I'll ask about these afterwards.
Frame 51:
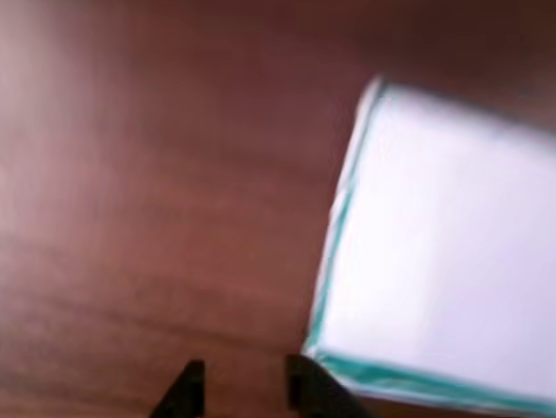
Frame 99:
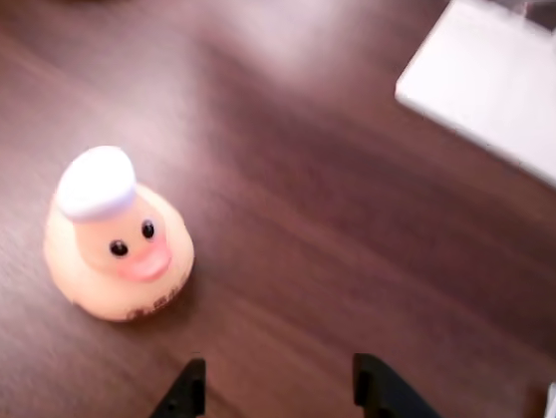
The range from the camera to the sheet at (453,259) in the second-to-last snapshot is 21.2 centimeters.
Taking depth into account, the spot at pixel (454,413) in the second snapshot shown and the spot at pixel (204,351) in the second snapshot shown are 16.3 centimeters apart.
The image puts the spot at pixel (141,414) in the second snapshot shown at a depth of 19.8 centimeters.
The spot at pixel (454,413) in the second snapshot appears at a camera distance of 22.2 centimeters.
